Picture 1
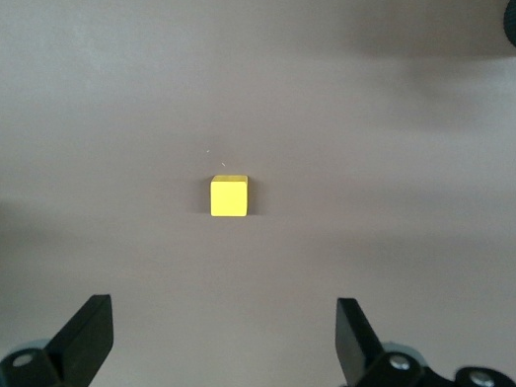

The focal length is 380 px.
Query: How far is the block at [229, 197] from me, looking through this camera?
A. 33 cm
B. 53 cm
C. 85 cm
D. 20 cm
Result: B. 53 cm
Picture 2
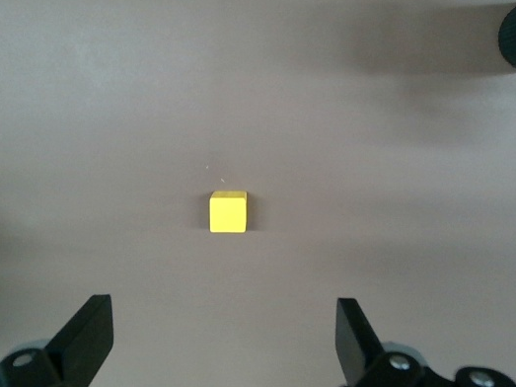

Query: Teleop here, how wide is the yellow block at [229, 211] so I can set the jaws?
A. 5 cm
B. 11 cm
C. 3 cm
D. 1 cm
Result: A. 5 cm
